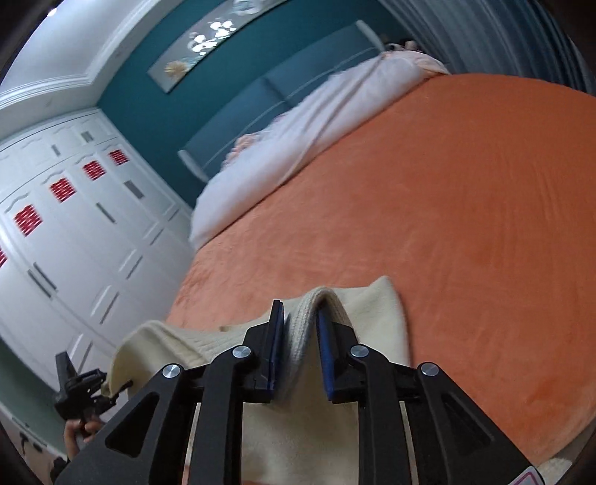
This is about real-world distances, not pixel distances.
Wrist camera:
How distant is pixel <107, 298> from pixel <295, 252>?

130.2cm

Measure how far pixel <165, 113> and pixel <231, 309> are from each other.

204.1cm

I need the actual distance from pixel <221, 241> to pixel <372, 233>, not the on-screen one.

77.3cm

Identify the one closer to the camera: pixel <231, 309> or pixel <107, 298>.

Pixel <231, 309>

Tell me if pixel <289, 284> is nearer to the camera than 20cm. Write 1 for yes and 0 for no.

0

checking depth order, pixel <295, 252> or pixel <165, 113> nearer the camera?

Pixel <295, 252>

